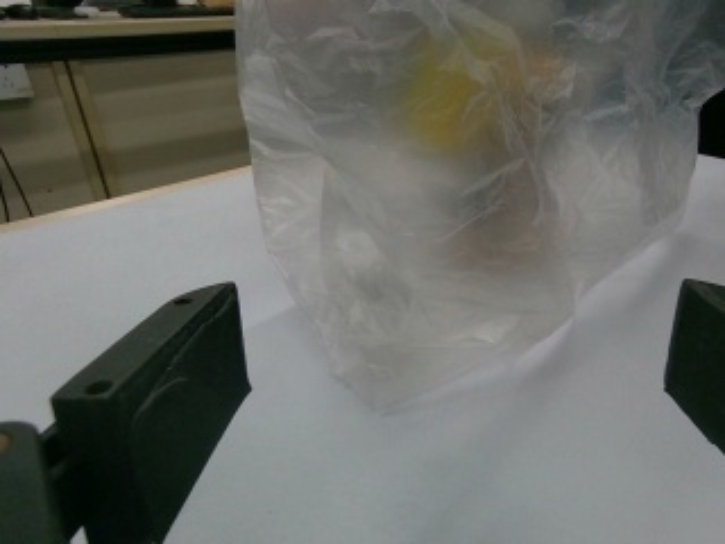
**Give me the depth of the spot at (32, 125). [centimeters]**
131.9 centimeters

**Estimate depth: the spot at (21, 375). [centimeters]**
25.9 centimeters

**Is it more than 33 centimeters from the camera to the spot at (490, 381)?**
No

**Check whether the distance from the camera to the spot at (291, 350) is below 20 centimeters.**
No

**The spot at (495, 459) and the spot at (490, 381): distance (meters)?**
0.045 meters

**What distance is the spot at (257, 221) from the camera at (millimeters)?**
410 millimeters

